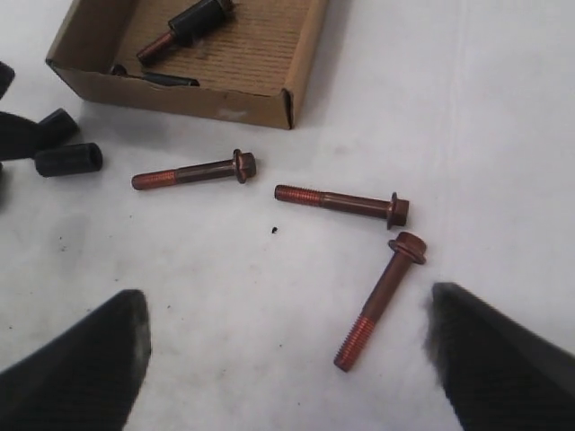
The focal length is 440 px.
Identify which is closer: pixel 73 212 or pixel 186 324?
pixel 186 324

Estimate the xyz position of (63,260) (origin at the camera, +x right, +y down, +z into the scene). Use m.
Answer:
(-0.129, 0.038, 0.256)

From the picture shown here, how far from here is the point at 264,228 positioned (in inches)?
9.80

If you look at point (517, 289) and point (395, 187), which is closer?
point (517, 289)

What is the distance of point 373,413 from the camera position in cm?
20.7

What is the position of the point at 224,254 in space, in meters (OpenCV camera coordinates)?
(-0.036, 0.033, 0.246)

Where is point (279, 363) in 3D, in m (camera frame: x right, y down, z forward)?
(-0.004, 0.084, 0.220)

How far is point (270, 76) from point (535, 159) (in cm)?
16.4

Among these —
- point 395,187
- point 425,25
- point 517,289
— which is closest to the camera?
point 517,289

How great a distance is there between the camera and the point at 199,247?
0.818 ft

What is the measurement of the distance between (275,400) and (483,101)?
0.20m

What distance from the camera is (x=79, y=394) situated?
83 mm

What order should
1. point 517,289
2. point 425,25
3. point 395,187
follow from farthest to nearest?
point 425,25 → point 395,187 → point 517,289

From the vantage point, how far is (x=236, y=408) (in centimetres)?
21.5

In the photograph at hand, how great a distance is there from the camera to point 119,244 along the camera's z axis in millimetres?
256

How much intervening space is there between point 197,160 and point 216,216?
0.04 m

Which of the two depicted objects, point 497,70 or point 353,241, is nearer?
point 353,241

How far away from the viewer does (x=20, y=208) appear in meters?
0.27

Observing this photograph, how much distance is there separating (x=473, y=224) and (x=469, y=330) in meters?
0.15

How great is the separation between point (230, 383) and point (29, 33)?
0.957ft

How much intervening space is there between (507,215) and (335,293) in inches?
3.95

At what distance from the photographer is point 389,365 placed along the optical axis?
214 mm

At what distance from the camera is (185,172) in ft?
0.84
